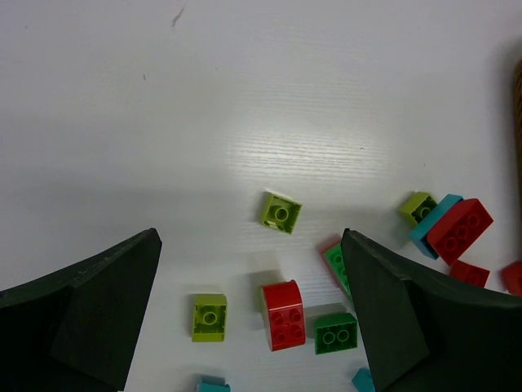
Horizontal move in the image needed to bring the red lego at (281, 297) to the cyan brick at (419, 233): right.
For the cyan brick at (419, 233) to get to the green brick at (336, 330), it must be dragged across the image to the left.
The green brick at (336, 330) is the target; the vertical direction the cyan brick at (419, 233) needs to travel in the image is down.
